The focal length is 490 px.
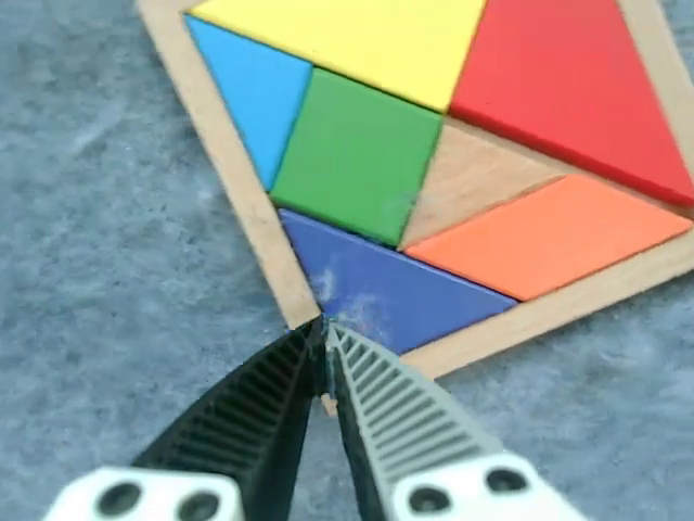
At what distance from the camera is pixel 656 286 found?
5.43 inches

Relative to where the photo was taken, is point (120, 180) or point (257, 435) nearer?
point (257, 435)

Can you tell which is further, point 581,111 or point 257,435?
point 581,111

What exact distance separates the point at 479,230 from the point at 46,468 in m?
0.139

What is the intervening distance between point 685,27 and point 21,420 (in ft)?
0.709

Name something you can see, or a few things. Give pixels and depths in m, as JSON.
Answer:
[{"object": "light blue triangle", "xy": [254, 92], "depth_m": 0.126}, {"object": "dark blue triangle", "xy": [378, 292], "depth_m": 0.131}, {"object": "orange parallelogram", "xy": [552, 234], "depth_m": 0.129}, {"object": "green square", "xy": [357, 152], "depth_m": 0.127}, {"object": "yellow triangle", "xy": [359, 38], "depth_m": 0.125}, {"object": "wood-coloured triangle", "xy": [472, 175], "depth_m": 0.128}]

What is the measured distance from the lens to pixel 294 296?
0.432ft

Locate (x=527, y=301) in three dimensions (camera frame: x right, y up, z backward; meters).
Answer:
(0.048, -0.010, -0.132)

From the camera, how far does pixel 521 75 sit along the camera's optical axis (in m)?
0.125

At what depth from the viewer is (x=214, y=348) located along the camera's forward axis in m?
0.138

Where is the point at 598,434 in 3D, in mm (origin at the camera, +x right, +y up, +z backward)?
(72, -49, -141)

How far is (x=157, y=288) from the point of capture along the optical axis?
0.137 m

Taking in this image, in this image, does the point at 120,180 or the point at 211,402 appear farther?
the point at 120,180

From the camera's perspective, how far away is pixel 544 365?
0.459ft

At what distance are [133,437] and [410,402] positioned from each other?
0.293ft

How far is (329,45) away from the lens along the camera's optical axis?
12.5 centimetres

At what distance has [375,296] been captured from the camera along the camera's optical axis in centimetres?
13.2

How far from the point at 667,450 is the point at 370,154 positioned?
0.121m
